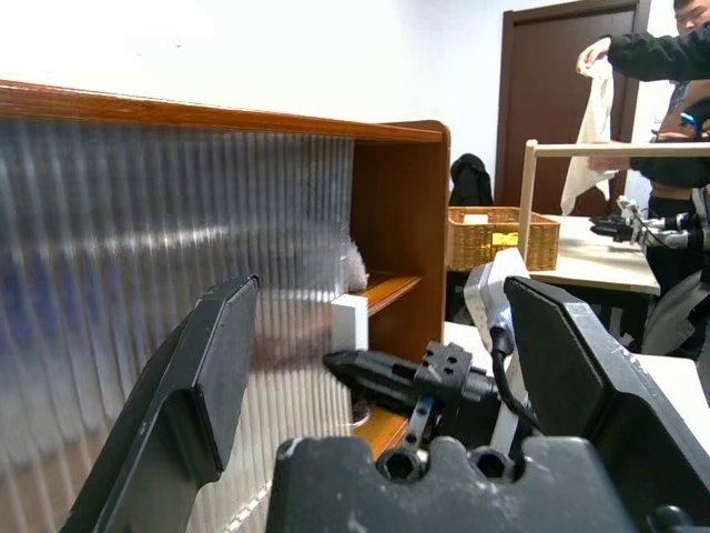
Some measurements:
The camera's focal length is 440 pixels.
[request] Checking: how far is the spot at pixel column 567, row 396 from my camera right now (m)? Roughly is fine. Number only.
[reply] 0.08
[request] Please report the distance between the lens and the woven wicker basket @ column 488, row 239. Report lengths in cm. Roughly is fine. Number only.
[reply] 102
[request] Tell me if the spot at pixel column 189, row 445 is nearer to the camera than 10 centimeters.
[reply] yes
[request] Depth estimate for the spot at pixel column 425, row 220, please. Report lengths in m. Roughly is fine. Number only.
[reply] 0.55
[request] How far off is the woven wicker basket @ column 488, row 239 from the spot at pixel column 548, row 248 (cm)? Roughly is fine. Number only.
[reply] 14
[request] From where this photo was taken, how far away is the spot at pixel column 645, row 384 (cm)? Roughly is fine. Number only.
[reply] 7
